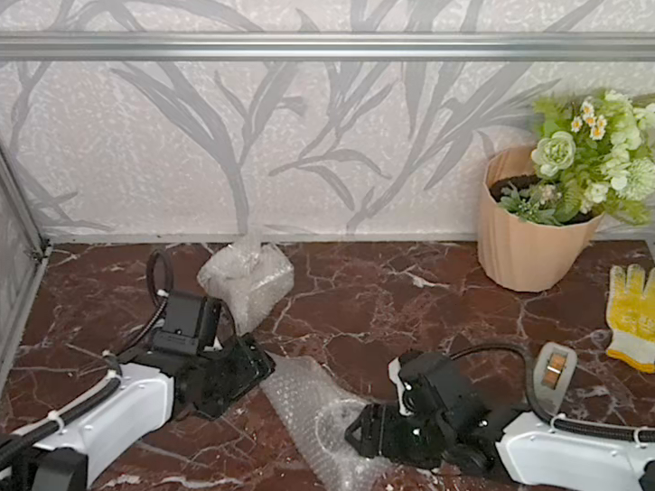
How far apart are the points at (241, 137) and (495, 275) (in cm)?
49.1
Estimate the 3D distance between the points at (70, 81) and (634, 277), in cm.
99.5
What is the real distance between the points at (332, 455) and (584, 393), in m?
0.43
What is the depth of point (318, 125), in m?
1.09
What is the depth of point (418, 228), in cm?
126.5
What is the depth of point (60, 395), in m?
1.03
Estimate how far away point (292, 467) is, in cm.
94.8
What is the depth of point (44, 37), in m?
0.96
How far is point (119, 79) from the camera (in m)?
1.02
